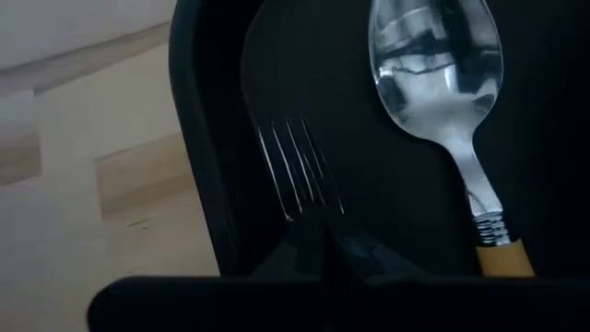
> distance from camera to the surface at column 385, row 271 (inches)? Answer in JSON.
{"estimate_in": 2.4}
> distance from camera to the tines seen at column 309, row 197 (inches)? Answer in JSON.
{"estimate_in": 4.9}
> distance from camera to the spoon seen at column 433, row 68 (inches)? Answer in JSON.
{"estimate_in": 4.7}
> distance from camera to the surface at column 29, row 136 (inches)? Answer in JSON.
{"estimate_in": 5.9}
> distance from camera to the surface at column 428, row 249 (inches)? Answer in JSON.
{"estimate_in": 4.6}
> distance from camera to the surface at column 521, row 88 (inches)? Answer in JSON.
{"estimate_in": 4.7}
